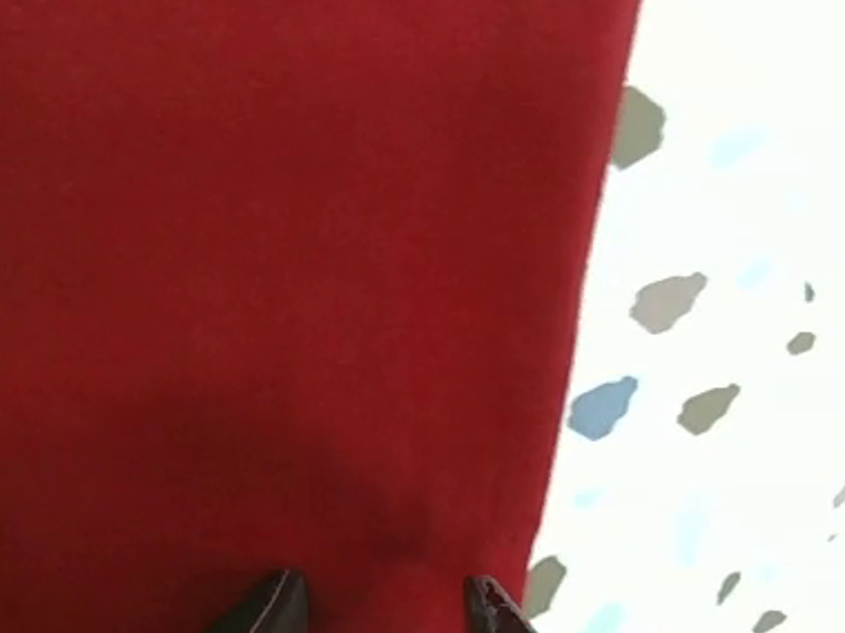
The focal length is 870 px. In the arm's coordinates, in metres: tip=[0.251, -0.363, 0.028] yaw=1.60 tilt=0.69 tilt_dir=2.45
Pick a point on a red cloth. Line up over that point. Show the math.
Red cloth: pixel (150, 239)
Where the gripper would land: (358, 570)
Offset right in the picture ~ -0.030 m
Offset up in the picture ~ 0.060 m
Picture right, in the arm's axes = (cos(yaw), sin(yaw)) = (cos(1.60), sin(1.60)) = (-0.029, 1.000)
Picture up, in the arm's axes = (-sin(yaw), cos(yaw)) = (-1.000, -0.029)
Move = offset right * picture right + offset up * picture up = -0.030 * (-0.029, 1.000) + 0.060 * (-1.000, -0.029) = (-0.059, -0.032) m
Target = tip + move = (0.251, -0.363) + (-0.059, -0.032) = (0.192, -0.395) m
Length of the move = sqrt((-0.059)**2 + (-0.032)**2) = 0.067 m
Lined up before moving (within 0.02 m)? 0.067 >= 0.02, so no
